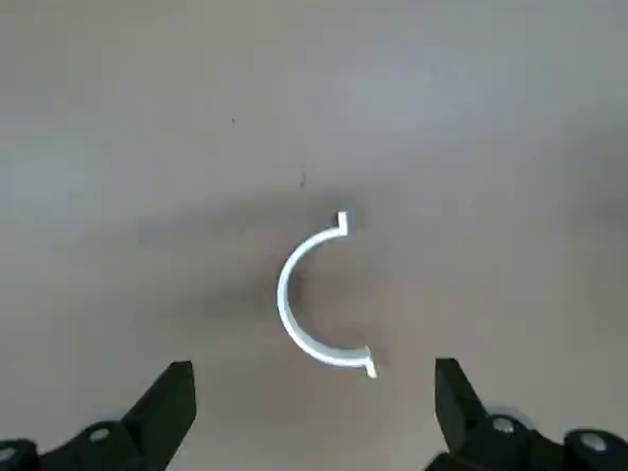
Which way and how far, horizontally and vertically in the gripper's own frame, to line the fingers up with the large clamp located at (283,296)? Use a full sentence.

The gripper should go 57 millimeters to the left and 68 millimeters down.

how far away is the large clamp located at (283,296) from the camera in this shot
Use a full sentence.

The large clamp located at (283,296) has a depth from the camera of 461 millimeters.

